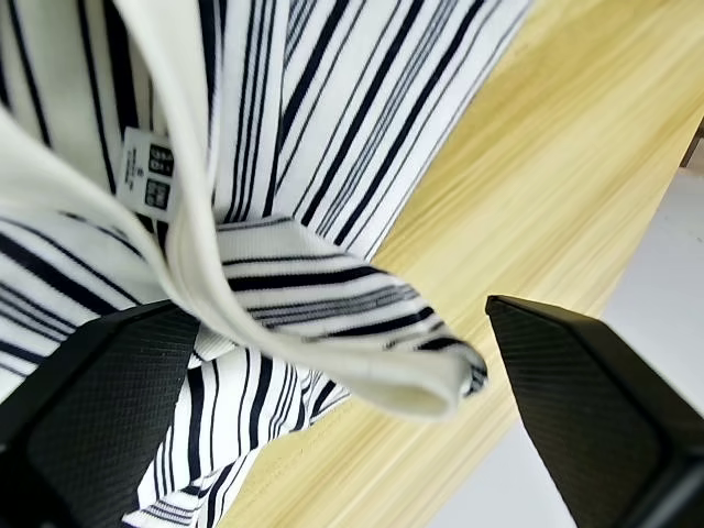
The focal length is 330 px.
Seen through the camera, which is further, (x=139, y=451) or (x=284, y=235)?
(x=284, y=235)

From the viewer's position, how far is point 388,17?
92 mm

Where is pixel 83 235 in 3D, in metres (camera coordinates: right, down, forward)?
(-0.062, -0.011, 0.077)

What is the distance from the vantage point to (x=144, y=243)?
0.267 ft

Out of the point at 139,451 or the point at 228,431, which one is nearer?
the point at 139,451

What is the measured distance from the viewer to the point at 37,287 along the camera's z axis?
0.251 feet

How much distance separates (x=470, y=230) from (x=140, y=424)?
17.3 cm

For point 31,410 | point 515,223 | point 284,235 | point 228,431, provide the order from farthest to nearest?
1. point 515,223
2. point 228,431
3. point 284,235
4. point 31,410

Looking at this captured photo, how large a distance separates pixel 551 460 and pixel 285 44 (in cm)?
11.2

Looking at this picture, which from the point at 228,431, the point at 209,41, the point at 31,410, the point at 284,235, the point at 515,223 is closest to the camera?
the point at 31,410

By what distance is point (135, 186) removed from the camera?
0.08 metres

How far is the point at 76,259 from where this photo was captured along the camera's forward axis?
7.9 cm

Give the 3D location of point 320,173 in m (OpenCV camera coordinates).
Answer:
(-0.009, -0.034, 0.104)

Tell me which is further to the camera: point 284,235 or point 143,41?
point 284,235

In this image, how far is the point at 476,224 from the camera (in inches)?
7.48

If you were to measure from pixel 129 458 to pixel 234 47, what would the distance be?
3.50 inches

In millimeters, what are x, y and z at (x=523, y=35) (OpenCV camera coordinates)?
(73, -104, 140)

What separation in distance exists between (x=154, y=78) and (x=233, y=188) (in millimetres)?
29

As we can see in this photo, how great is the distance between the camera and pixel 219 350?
113 millimetres

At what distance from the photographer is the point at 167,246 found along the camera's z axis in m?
0.08

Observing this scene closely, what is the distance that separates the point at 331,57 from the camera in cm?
8.8

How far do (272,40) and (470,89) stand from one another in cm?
8.2

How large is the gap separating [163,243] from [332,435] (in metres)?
0.16
